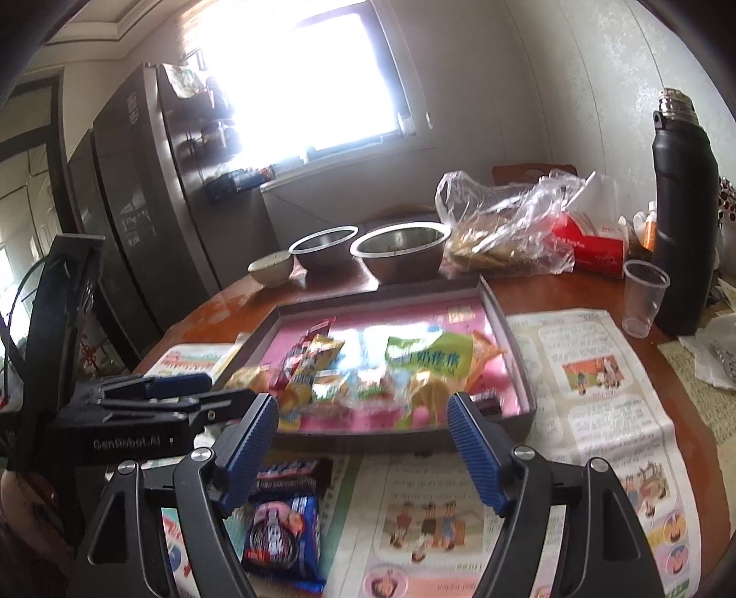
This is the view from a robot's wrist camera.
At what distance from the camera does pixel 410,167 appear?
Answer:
The depth is 47.5 in.
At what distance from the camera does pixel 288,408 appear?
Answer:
The depth is 9.3 in.
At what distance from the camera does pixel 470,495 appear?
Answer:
The depth is 6.2 in.
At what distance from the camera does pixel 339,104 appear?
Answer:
The depth is 44.7 in.
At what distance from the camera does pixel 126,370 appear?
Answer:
The depth is 52.1 in.
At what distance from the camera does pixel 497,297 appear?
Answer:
The depth is 14.2 in.
